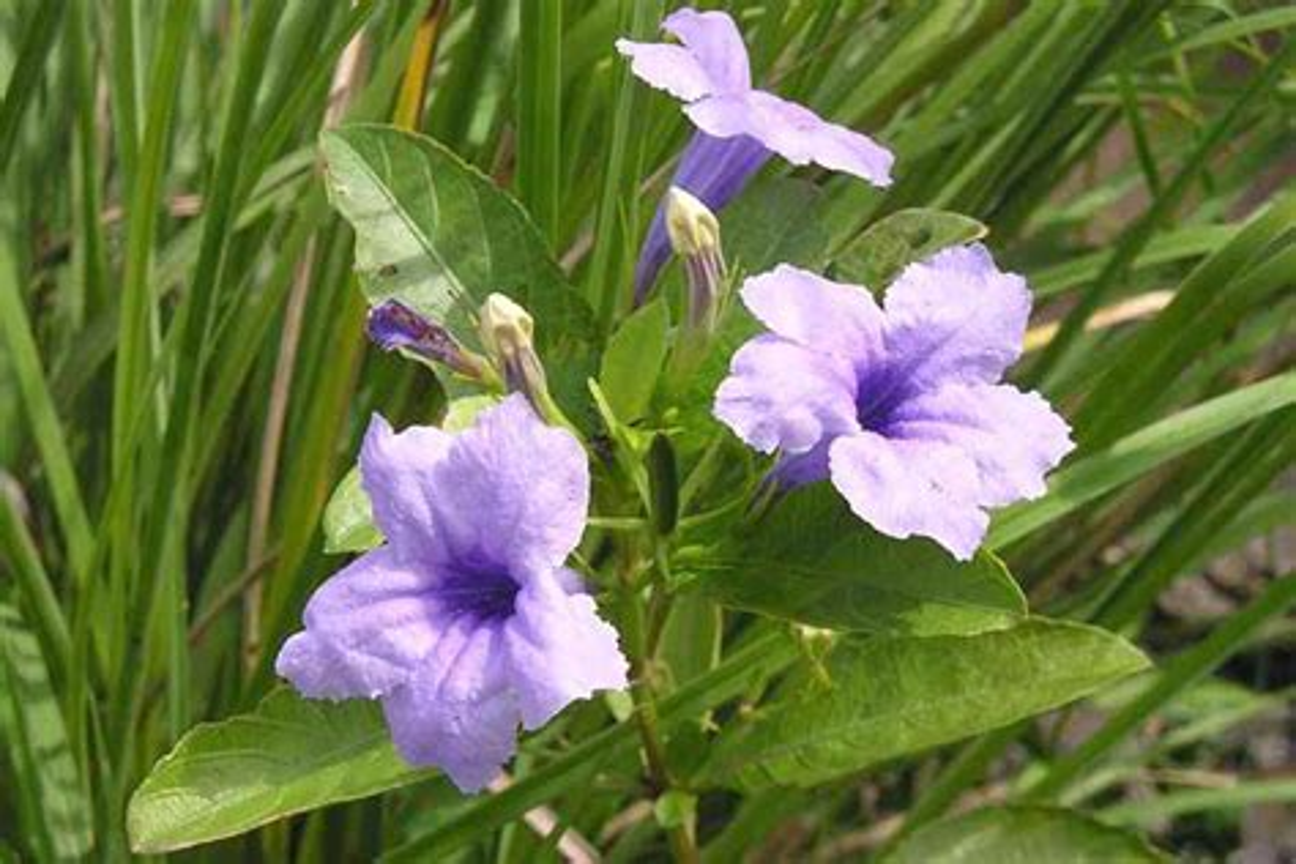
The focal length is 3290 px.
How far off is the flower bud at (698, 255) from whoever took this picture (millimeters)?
around 386mm

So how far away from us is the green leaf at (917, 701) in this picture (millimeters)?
around 425mm

